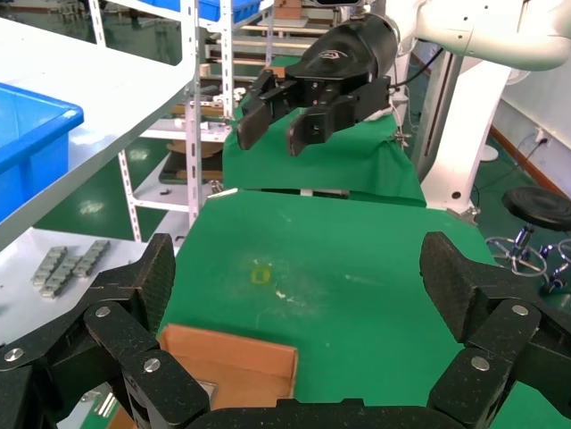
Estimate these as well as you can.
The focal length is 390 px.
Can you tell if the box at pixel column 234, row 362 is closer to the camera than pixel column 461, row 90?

Yes

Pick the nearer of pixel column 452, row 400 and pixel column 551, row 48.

pixel column 452, row 400

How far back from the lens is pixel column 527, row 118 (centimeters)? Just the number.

318.9

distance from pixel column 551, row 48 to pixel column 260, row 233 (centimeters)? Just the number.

54.0

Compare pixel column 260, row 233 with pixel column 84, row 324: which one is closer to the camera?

pixel column 84, row 324

